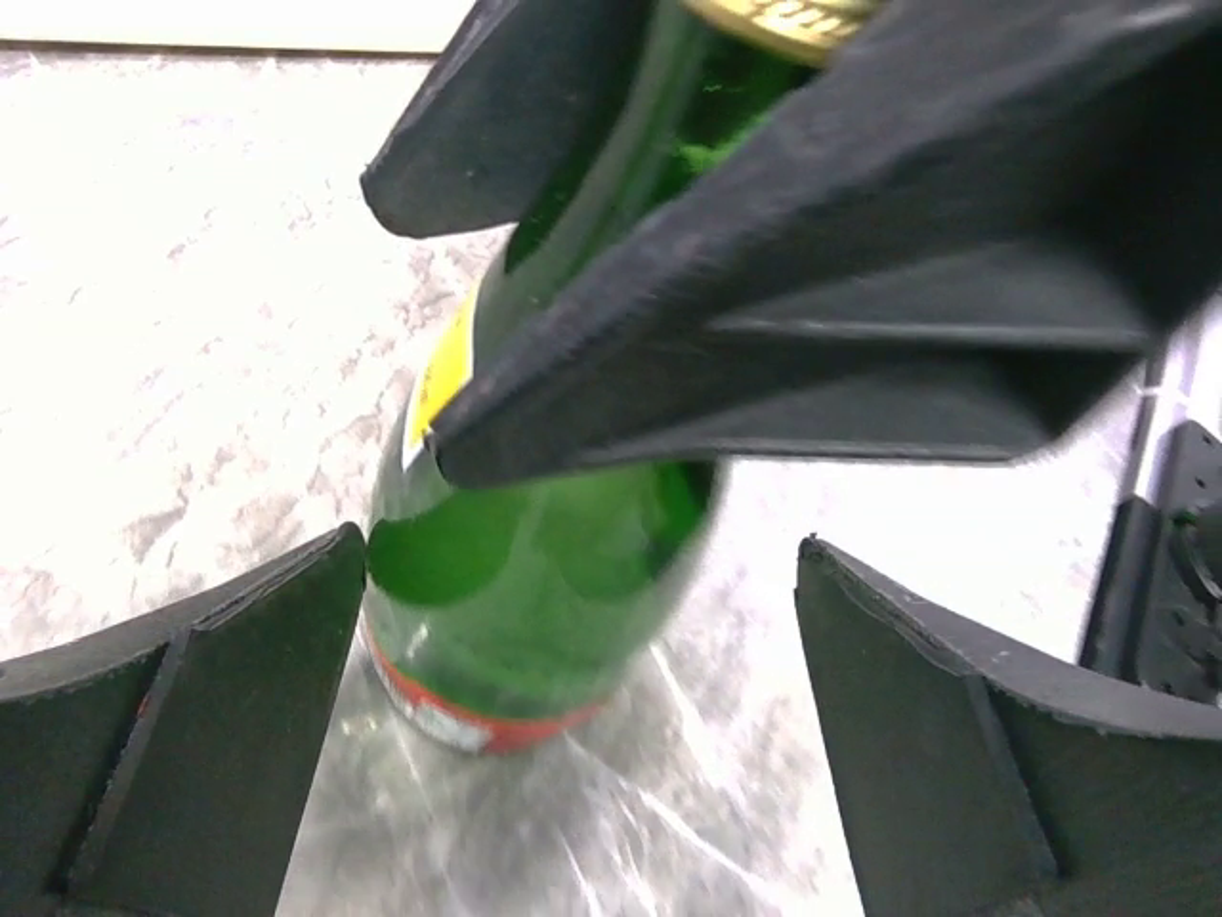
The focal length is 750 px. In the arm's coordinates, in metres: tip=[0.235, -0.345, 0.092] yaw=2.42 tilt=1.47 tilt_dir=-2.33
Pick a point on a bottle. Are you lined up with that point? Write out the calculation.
Bottle: at (516, 600)
Spot straight below the gripper: (483, 666)
Error right in the picture ≈ -0.014 m, ignoring height (the point only appears right of the landing spot because of the viewpoint)
Error up in the picture ≈ -0.016 m, ignoring height (the point only appears above the landing spot because of the viewpoint)
Picture right, in the arm's axes = (cos(yaw), sin(yaw)) = (cos(2.42), sin(2.42)) = (-0.751, 0.661)
Picture up, in the arm's axes = (-sin(yaw), cos(yaw)) = (-0.661, -0.751)
Move = error right × picture right + error up × picture up = -0.014 × (-0.751, 0.661) + (-0.016) × (-0.661, -0.751) = (0.021, 0.003) m
Goal = tip + move = (0.235, -0.345) + (0.021, 0.003) = (0.256, -0.342) m
Distance to move = √(0.021² + 0.003²) = 0.021 m
Lined up (within 0.02 m)? 0.021 ≥ 0.02, so no
